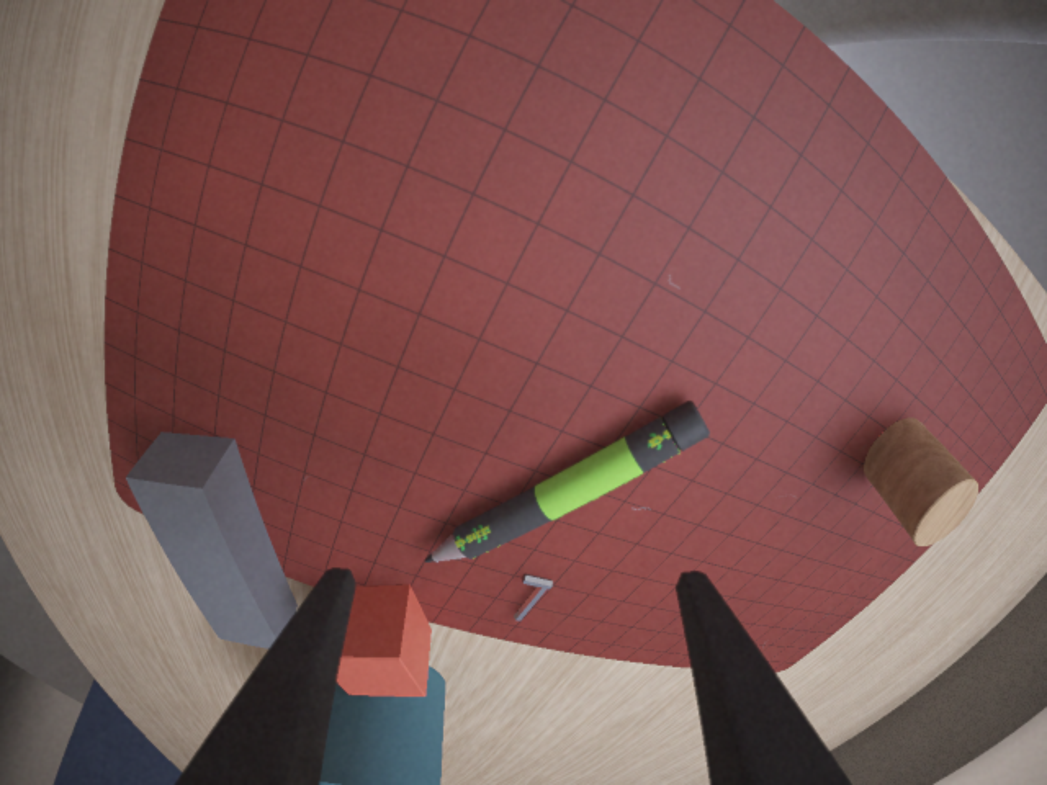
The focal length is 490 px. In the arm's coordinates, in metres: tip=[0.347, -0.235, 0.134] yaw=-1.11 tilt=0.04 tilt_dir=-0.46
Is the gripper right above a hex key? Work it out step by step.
Hex key: at (535, 594)
Where the gripper would land: (510, 427)
Error right in the picture ≈ 0.011 m
Error up in the picture ≈ -0.089 m
Picture right, in the arm's axes = (cos(yaw), sin(yaw)) = (cos(-1.11), sin(-1.11)) = (0.445, -0.896)
Picture up, in the arm's axes = (-sin(yaw), cos(yaw)) = (0.896, 0.445)
Move = error right × picture right + error up × picture up = 0.011 × (0.445, -0.896) + (-0.089) × (0.896, 0.445) = (-0.075, -0.049) m
Goal = tip + move = (0.347, -0.235) + (-0.075, -0.049) = (0.272, -0.284) m
Length of the move = √((-0.075)² + (-0.049)²) = 0.090 m
Lined up (within 0.02 m)? 0.090 ≥ 0.02, so no
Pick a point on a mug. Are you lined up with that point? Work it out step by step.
Mug: at (386, 738)
Where the gripper would land: (510, 427)
Error right in the picture ≈ -0.064 m
Error up in the picture ≈ -0.159 m
Picture right, in the arm's axes = (cos(yaw), sin(yaw)) = (cos(-1.11), sin(-1.11)) = (0.445, -0.896)
Picture up, in the arm's axes = (-sin(yaw), cos(yaw)) = (0.896, 0.445)
Move = error right × picture right + error up × picture up = -0.064 × (0.445, -0.896) + (-0.159) × (0.896, 0.445) = (-0.171, -0.013) m
Goal = tip + move = (0.347, -0.235) + (-0.171, -0.013) = (0.176, -0.248) m
Length of the move = √((-0.171)² + (-0.013)²) = 0.171 m
Lined up (within 0.02 m)? 0.171 ≥ 0.02, so no
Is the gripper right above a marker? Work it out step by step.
Marker: at (576, 484)
Where the gripper would land: (510, 427)
Error right in the picture ≈ 0.022 m
Error up in the picture ≈ -0.015 m
Picture right, in the arm's axes = (cos(yaw), sin(yaw)) = (cos(-1.11), sin(-1.11)) = (0.445, -0.896)
Picture up, in the arm's axes = (-sin(yaw), cos(yaw)) = (0.896, 0.445)
Move = error right × picture right + error up × picture up = 0.022 × (0.445, -0.896) + (-0.015) × (0.896, 0.445) = (-0.004, -0.026) m
Goal = tip + move = (0.347, -0.235) + (-0.004, -0.026) = (0.343, -0.261) m
Length of the move = √((-0.004)² + (-0.026)²) = 0.026 m
Lined up (within 0.02 m)? 0.026 ≥ 0.02, so no
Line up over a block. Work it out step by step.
Block: at (385, 643)
Where the gripper would land: (510, 427)
Error right in the picture ≈ -0.052 m
Error up in the picture ≈ -0.087 m
Picture right, in the arm's axes = (cos(yaw), sin(yaw)) = (cos(-1.11), sin(-1.11)) = (0.445, -0.896)
Picture up, in the arm's axes = (-sin(yaw), cos(yaw)) = (0.896, 0.445)
Move = error right × picture right + error up × picture up = -0.052 × (0.445, -0.896) + (-0.087) × (0.896, 0.445) = (-0.101, 0.008) m
Goal = tip + move = (0.347, -0.235) + (-0.101, 0.008) = (0.246, -0.227) m
Length of the move = √((-0.101)² + 0.008²) = 0.101 m
Lined up before the move (within 0.02 m)? 0.101 ≥ 0.02, so no
